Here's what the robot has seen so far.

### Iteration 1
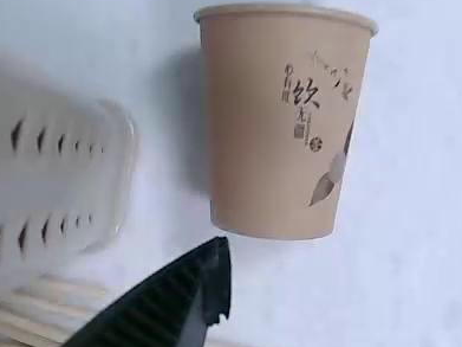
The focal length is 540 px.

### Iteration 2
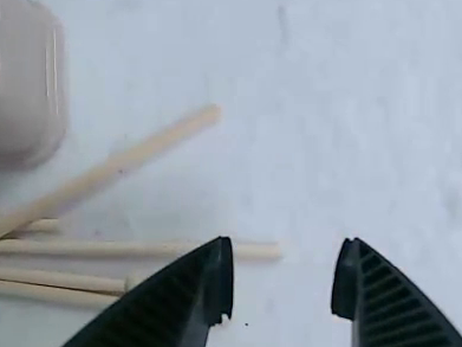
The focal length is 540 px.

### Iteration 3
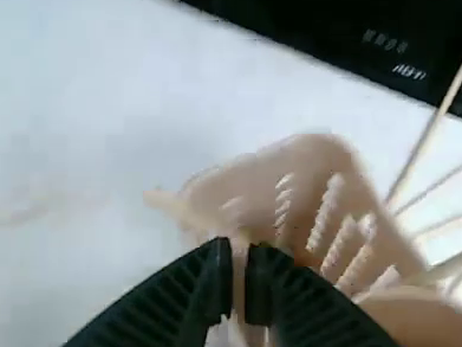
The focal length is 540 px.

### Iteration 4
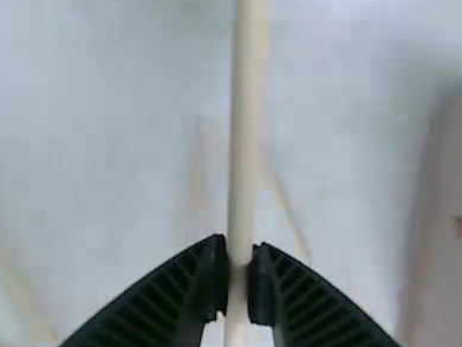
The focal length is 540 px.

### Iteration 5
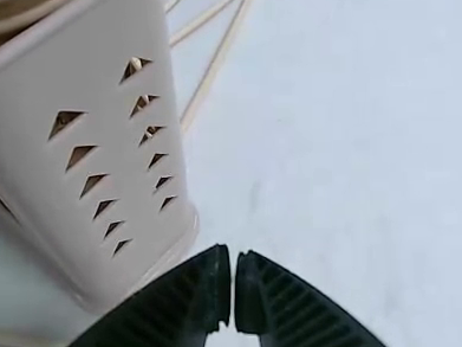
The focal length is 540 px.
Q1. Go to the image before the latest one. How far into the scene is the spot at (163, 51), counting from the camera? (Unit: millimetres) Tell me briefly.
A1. Somewhere near 244 millimetres.

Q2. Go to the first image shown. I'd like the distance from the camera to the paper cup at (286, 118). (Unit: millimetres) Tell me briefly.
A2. About 195 millimetres from the camera.

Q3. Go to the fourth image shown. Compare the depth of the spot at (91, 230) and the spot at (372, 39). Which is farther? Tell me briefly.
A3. the spot at (372, 39)

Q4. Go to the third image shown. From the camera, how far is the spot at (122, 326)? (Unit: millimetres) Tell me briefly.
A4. 104 millimetres or so.

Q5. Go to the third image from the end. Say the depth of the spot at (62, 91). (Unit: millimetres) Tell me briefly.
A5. Maybe 449 millimetres.

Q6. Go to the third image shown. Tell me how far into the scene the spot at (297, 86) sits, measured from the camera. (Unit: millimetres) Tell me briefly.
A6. Roughly 462 millimetres from the viewpoint.

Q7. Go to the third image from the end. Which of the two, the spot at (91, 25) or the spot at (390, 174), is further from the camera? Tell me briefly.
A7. Looks like the spot at (91, 25).

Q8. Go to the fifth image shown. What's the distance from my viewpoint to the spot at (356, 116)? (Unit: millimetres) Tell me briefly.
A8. I'd estimate 327 millimetres.

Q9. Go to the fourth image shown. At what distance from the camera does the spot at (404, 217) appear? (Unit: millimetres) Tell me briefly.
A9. It's roughly 262 millimetres from the lens.

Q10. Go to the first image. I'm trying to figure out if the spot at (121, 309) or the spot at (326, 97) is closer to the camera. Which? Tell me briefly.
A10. That's the spot at (121, 309).

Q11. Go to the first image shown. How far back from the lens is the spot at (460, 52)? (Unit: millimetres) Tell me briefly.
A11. About 252 millimetres from the camera.

